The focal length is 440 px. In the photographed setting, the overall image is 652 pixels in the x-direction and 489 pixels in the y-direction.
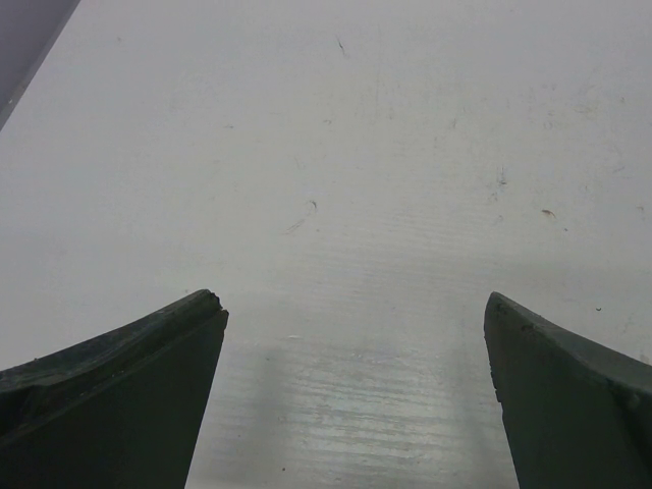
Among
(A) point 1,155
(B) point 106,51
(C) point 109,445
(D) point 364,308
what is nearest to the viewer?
(C) point 109,445

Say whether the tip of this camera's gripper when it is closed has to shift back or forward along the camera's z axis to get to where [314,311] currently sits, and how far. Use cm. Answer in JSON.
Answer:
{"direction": "forward", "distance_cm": 5.0}

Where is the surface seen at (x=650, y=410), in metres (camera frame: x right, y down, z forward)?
(0.048, 0.025, 0.061)

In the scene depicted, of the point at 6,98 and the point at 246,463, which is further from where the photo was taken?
the point at 6,98

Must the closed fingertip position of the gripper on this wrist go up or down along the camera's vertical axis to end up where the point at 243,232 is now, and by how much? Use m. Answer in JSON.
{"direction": "up", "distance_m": 0.025}

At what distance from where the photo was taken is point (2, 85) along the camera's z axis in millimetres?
327

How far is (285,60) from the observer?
28.0 cm

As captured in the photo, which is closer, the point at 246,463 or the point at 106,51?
the point at 246,463

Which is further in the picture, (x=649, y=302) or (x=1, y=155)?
(x=1, y=155)

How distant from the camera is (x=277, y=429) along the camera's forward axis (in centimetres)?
17.7

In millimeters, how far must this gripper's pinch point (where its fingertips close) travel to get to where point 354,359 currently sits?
48

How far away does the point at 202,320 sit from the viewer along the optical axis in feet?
0.431

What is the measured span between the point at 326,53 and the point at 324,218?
122 mm

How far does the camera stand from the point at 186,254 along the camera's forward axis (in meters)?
0.221

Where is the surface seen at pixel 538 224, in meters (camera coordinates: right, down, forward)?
(0.103, -0.010, 0.205)

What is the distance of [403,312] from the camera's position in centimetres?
19.3

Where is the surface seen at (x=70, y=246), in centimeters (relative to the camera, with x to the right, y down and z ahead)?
(-12.8, 0.1, 23.2)

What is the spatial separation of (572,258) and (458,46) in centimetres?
15.3

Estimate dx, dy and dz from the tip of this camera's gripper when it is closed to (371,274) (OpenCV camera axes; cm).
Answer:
(1.3, -0.5, 5.4)

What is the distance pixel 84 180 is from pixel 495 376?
23.2 centimetres

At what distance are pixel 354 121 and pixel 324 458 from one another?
17.2 centimetres

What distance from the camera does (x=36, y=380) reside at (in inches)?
2.92

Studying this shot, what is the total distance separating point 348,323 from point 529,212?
0.104 m

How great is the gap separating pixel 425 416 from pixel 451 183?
114 mm

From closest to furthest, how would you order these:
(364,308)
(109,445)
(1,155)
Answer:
1. (109,445)
2. (364,308)
3. (1,155)

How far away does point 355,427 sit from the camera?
173 mm

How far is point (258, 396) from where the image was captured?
0.184m
